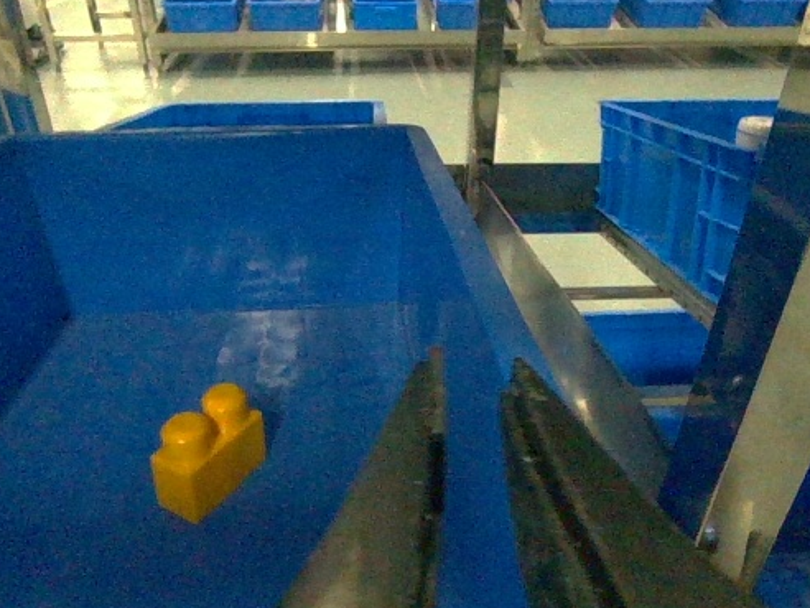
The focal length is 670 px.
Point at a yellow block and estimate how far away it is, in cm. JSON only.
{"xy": [209, 450], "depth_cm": 37.7}
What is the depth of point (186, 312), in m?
0.594
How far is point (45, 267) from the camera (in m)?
0.555
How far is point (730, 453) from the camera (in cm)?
26.9
